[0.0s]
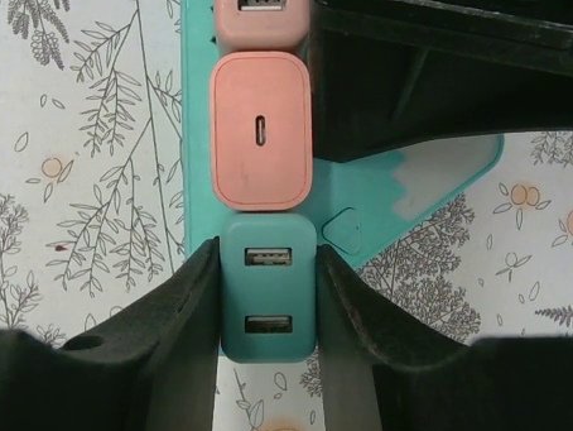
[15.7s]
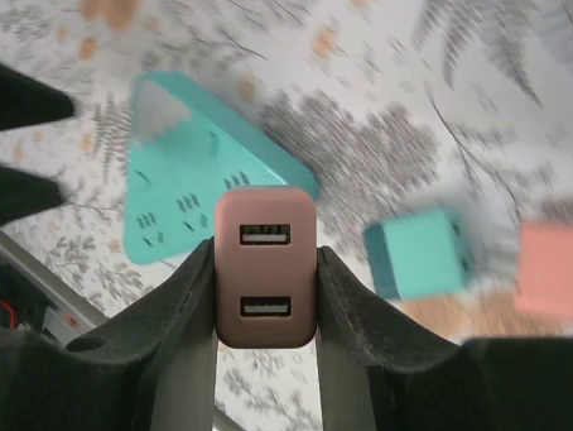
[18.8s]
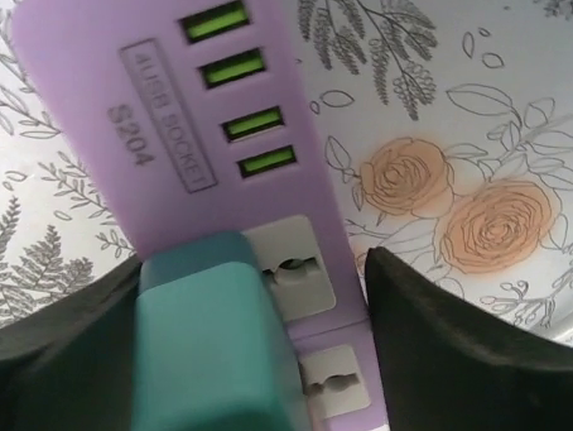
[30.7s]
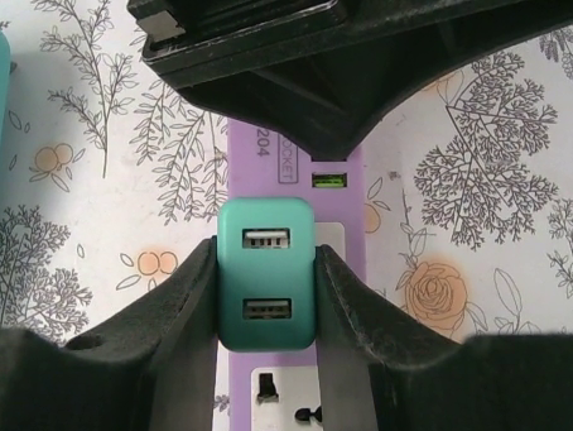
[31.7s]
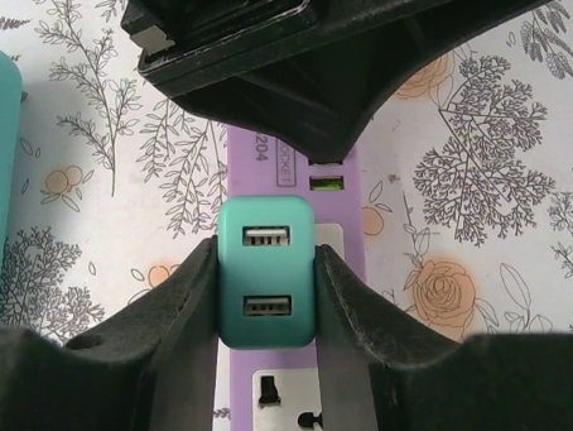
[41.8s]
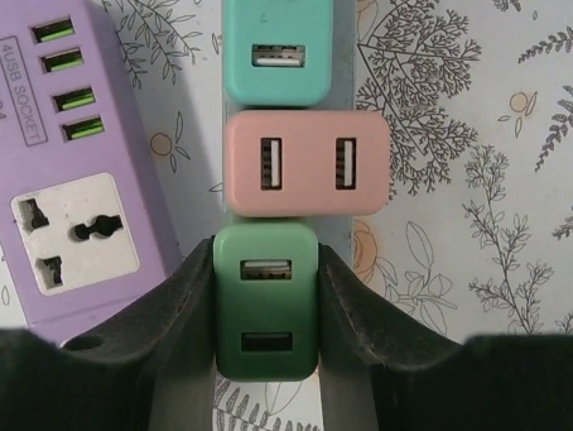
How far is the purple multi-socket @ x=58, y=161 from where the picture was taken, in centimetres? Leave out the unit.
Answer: 15.4
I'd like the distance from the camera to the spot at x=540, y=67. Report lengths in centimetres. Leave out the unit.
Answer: 19.3
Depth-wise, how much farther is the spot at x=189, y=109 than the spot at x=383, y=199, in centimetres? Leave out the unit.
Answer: 6.4
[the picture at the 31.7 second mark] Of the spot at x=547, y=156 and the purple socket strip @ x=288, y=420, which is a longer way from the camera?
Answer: spot at x=547, y=156
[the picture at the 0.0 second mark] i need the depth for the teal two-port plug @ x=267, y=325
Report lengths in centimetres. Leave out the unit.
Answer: 13.2
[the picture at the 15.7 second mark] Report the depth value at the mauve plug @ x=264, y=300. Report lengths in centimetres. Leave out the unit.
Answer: 13.2
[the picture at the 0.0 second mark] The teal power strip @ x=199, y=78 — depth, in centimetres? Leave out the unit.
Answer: 16.9
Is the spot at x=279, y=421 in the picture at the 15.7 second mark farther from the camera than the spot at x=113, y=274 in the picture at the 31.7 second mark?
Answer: yep
